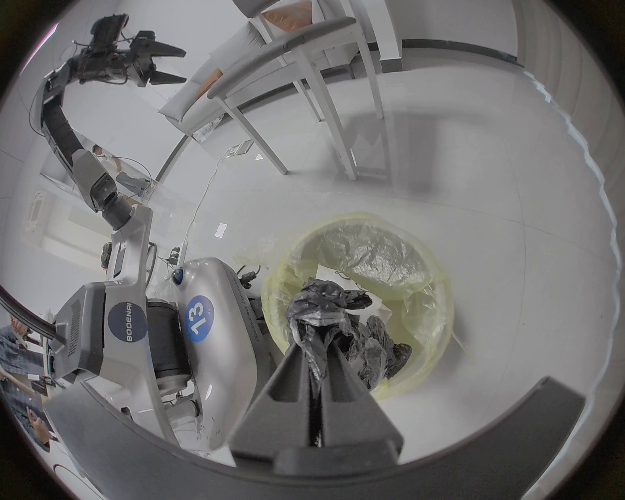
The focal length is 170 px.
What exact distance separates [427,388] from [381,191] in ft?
1.80

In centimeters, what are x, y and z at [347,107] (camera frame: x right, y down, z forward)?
(18.8, -74.6, 70.3)

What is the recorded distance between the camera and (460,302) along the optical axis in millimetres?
305

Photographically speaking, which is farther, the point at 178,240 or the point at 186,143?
the point at 186,143

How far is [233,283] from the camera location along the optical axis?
14.22 inches

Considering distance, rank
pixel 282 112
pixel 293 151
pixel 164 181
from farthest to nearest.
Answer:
pixel 164 181 → pixel 282 112 → pixel 293 151

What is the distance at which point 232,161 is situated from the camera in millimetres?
1012

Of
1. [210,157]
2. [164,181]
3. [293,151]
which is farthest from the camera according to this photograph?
[164,181]

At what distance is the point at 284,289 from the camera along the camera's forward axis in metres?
0.25

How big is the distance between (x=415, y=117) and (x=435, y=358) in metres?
0.82

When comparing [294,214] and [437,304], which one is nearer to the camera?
[437,304]

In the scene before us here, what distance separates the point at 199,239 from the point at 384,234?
1.00m

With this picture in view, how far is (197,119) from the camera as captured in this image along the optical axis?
1463 mm

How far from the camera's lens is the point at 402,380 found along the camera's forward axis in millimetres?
147

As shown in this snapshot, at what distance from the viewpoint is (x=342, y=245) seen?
0.24 meters

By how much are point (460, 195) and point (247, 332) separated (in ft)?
2.09

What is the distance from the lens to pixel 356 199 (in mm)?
514

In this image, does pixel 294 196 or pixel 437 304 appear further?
pixel 294 196

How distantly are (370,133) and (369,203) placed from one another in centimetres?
35.0

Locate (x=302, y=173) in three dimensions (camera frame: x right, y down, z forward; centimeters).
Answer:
(-3.6, -32.2, 66.0)

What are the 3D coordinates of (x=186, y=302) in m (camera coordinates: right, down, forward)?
(-0.283, 0.117, 0.320)

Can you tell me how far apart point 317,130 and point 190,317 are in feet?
2.98

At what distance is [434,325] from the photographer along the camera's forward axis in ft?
0.49
